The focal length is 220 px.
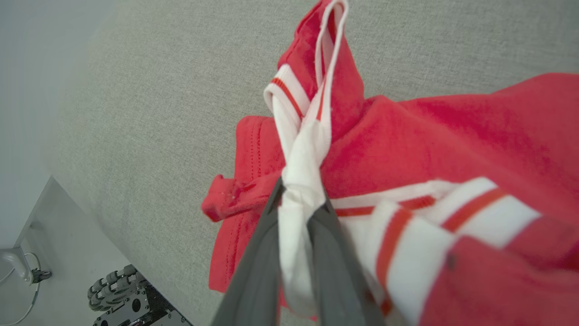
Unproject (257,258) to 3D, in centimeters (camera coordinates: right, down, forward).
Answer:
(-0.9, 2.8, 6.3)

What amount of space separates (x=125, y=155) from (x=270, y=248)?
27.1cm

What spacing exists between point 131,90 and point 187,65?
94mm

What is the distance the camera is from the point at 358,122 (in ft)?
0.460

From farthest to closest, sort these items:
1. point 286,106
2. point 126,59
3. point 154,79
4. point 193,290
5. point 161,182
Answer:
point 126,59 > point 154,79 > point 161,182 > point 193,290 > point 286,106

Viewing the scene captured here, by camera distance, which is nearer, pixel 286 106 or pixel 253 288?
pixel 253 288

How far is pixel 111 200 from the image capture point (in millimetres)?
258

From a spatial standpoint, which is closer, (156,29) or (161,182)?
(161,182)

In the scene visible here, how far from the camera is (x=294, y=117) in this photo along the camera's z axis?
0.326 feet

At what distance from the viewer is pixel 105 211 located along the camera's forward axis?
0.859 ft

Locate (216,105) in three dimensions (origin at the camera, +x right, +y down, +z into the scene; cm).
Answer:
(-7.1, -5.5, 21.9)

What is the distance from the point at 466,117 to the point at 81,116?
0.463m

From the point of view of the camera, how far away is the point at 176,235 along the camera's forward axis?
0.207m

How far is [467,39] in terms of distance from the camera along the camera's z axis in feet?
0.509

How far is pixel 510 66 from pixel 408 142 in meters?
0.091

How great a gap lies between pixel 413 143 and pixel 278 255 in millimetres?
109

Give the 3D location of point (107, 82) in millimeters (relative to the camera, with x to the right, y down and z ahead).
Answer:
(-263, -115, 316)

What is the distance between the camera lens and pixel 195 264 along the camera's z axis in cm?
19.4

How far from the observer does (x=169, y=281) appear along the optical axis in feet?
0.677

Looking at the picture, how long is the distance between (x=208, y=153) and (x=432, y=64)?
195 mm

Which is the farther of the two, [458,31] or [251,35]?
[251,35]

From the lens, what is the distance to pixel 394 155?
13.4 cm

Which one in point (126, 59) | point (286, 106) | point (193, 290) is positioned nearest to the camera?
point (286, 106)
